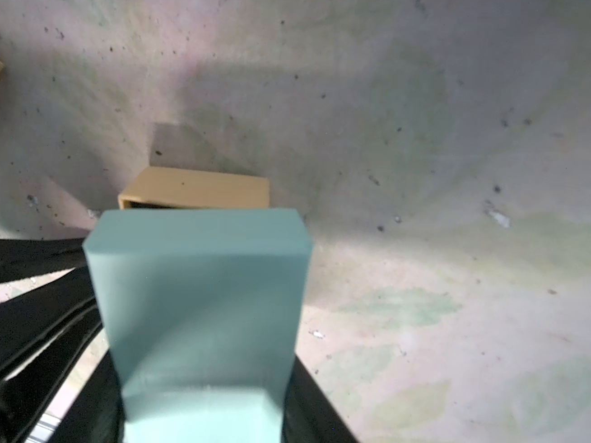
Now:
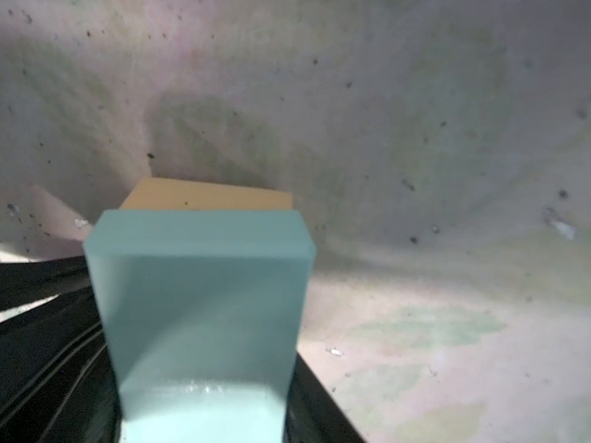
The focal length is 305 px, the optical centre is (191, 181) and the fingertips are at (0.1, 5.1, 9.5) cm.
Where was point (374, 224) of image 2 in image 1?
[348, 214]
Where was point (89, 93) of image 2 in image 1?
[108, 98]
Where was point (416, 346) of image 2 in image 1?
[387, 327]
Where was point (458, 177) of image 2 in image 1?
[414, 174]
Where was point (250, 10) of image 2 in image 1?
[244, 34]
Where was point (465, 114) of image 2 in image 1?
[416, 122]
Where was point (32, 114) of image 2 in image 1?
[57, 115]
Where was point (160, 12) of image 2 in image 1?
[172, 33]
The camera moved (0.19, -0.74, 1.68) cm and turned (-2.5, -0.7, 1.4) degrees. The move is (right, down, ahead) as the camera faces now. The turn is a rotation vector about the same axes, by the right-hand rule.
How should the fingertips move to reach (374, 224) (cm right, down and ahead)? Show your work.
Same point in image 1: (348, 214)
Lens distortion: small
With the camera's turn undone = (348, 214) rotated by (2.5, 0.7, -1.4) degrees = (353, 197)
Disparity in y = 197 - 224 = -27 px
Pixels from centre = 197 - 181 = 16 px
Depth = (focal length × move down - pixels from centre × move ahead) / disparity = (305 × (-0.74) - 16 × 1.68) / (-27) = (-225.7 - 26.88) / (-27) = -252.58 / (-27) = 9.4 cm
Right of the camera = (x - centre x) × depth / focal length = (374 - 191) × 9.4 / 305 = 5.6 cm
Down from the camera = (y - centre y) × depth / focal length = (224 - 181) × 9.4 / 305 = 1.3 cm
Offset = (right, down, depth) - fingertips = (5.6, 1.3, 9.4) - (0.1, 5.1, 9.5) = (5.5, -3.8, -0.1) cm
Between the fingers? no
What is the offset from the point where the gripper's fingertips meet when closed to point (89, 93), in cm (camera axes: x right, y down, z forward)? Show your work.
Same point in image 1: (108, 98)
Lens distortion: small
With the camera's turn undone = (108, 98) rotated by (2.5, 0.7, -1.4) degrees = (109, 86)
Disparity in x = 109 - 89 = 20 px
Pixels from centre = 109 - 191 = -82 px
Depth = (focal length × move right - pixels from centre × move ahead) / disparity = (305 × 0.19 - (-82) × 1.68) / 20 = (57.95 - (-137.76)) / 20 = 195.71 / 20 = 9.8 cm
Right of the camera ≈ -3.3 cm
Down from the camera ≈ -2.6 cm
Offset = (right, down, depth) - fingertips = (-3.3, -2.6, 9.8) - (0.1, 5.1, 9.5) = (-3.4, -7.7, 0.3) cm
Between the fingers? no
